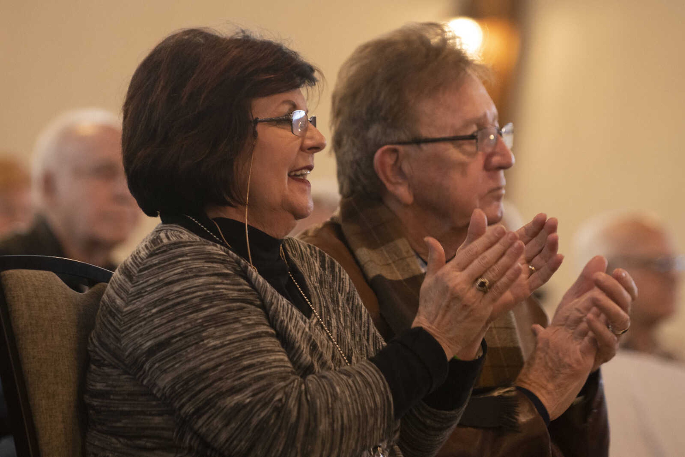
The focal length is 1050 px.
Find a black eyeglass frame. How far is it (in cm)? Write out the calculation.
Pixel: (459, 137)
Edges: (393, 144), (512, 131)
Apparent span = √((512 − 393)² + (144 − 131)²) = 120 px
Real span ≈ 15.6 cm
Depth = focal length × real span ÷ apparent span = 1050 × 15.6 ÷ 120 = 136.5 cm
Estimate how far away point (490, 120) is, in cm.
137.9
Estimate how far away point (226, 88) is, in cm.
105.2
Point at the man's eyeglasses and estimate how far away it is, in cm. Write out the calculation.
Pixel: (479, 136)
Edges: (395, 142), (513, 136)
Apparent span = √((513 − 395)² + (142 − 136)²) = 118 px
Real span ≈ 15.4 cm
Depth = focal length × real span ÷ apparent span = 1050 × 15.4 ÷ 118 = 137.0 cm
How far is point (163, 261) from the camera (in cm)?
97.9
